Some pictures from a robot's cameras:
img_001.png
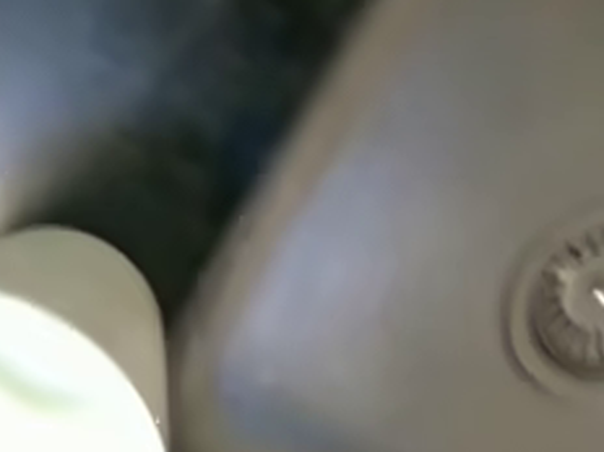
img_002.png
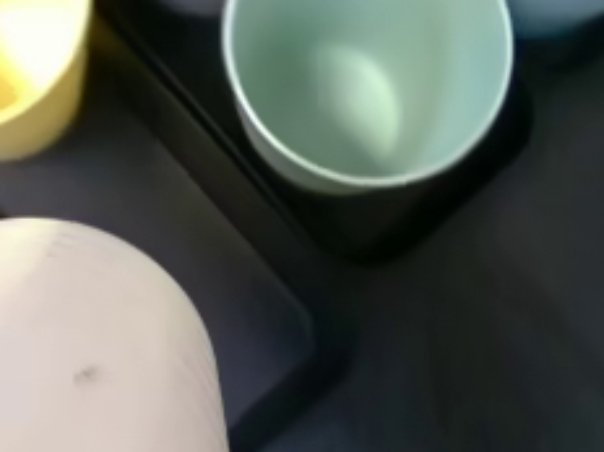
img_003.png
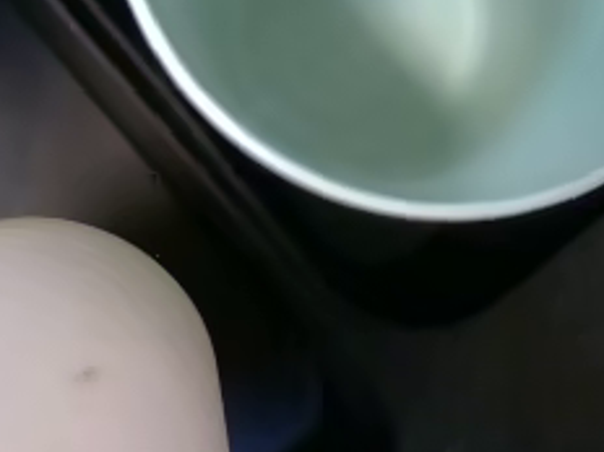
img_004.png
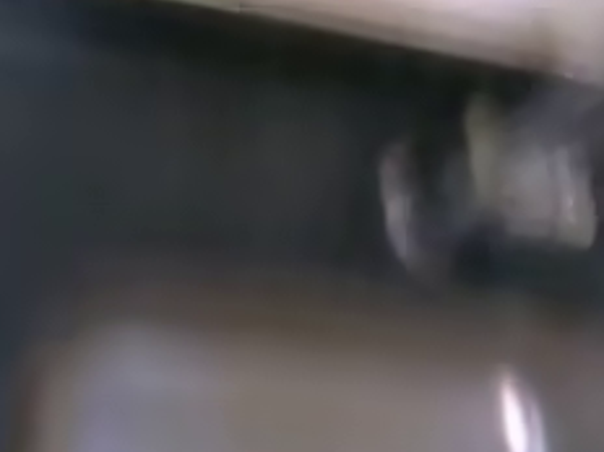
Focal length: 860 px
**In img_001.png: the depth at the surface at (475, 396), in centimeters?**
24.9

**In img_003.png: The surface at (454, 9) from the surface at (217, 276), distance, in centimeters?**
7.1

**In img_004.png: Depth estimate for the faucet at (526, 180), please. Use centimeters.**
45.4

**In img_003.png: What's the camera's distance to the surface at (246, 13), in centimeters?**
16.7

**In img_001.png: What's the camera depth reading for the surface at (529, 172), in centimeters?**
23.2

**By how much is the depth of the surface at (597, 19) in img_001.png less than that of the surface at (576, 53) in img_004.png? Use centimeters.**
27.3

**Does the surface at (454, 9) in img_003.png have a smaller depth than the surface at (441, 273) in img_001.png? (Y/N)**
Y

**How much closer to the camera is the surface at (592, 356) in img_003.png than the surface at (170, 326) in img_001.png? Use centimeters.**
4.2

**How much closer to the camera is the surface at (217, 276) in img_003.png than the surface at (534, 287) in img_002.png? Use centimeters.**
13.5

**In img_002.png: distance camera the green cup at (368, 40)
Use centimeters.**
29.4

